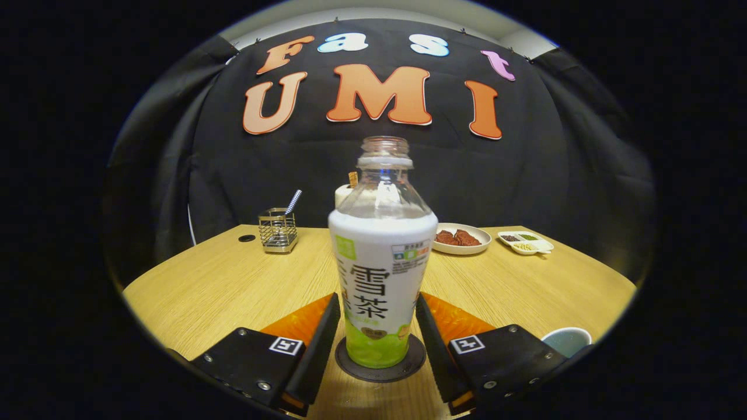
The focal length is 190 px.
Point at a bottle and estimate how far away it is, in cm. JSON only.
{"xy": [382, 256], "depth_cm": 8.3}
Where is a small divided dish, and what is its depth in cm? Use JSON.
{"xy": [525, 242], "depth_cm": 39.2}
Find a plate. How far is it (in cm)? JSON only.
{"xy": [462, 251], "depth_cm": 36.0}
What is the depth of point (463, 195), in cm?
58.6
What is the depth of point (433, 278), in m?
0.289
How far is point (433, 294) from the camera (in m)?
0.244
